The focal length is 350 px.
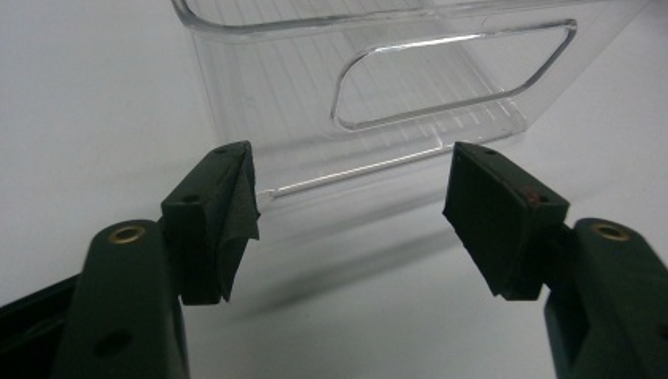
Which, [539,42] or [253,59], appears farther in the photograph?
[539,42]

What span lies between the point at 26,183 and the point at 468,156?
0.16 meters

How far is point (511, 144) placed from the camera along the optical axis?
0.578 ft

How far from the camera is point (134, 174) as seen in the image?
13.9 cm

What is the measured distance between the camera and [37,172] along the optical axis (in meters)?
0.13

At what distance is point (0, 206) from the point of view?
125 millimetres

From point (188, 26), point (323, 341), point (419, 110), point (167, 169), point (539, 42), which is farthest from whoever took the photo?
point (539, 42)

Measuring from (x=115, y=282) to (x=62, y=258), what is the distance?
0.08 metres

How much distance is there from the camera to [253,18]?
0.636 feet

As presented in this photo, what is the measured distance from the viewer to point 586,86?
0.21 meters

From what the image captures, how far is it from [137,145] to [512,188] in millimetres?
142

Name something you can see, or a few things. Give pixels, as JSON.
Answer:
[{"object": "clear plastic bin", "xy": [412, 86]}]

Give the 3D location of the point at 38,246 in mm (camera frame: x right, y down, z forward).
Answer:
(-104, 20, 121)

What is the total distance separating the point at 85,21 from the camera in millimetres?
176

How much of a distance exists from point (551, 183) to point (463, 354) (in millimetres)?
96

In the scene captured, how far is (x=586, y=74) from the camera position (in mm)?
215

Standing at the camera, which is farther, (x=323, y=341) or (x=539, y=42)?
(x=539, y=42)

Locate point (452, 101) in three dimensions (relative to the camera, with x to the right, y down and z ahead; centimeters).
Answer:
(6.3, -4.7, 18.4)
